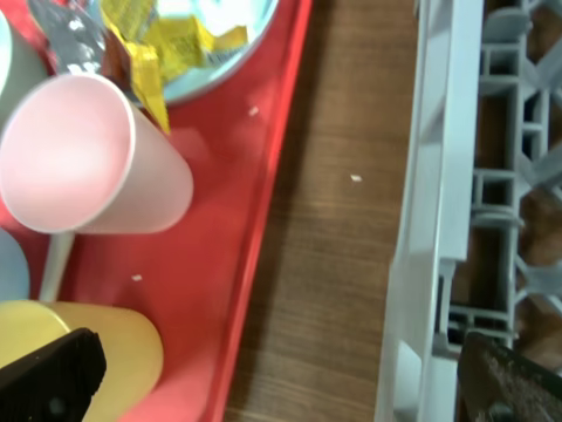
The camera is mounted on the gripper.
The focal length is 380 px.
Looking at the gripper, is the pink cup at (83, 158) off to its left or its right? left
How much more forward travel do the fingers need to be level with the pink cup at (83, 158) in mm? Number only. 125
Determine the vertical component, in the gripper camera image, of the pink cup at (83, 158)'s offset from the gripper's pointing line. I need it in mm. up: 11
